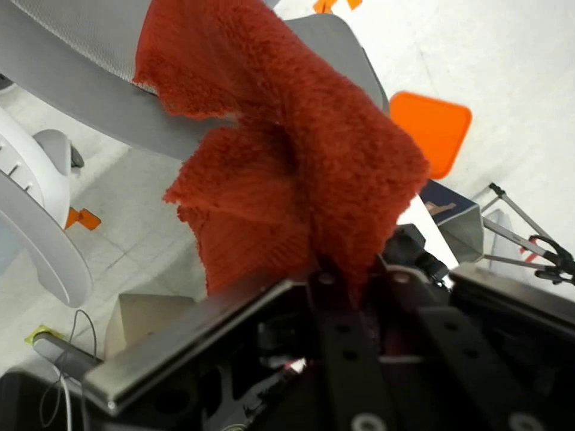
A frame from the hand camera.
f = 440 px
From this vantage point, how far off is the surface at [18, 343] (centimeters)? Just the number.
139.6
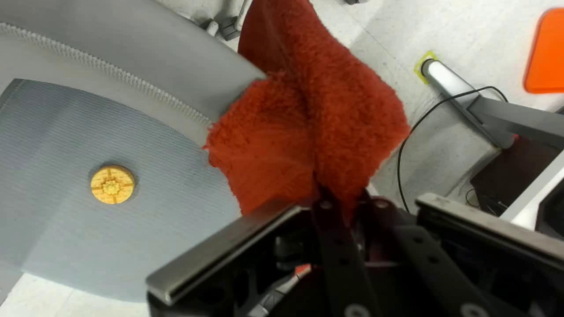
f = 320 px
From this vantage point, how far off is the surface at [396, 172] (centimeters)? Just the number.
121.1
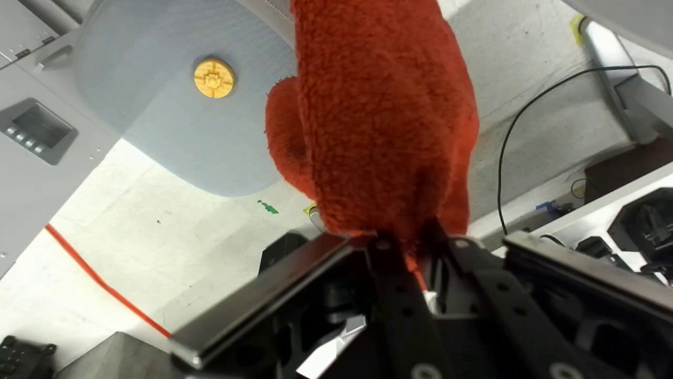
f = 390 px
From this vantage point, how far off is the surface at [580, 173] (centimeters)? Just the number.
135.0
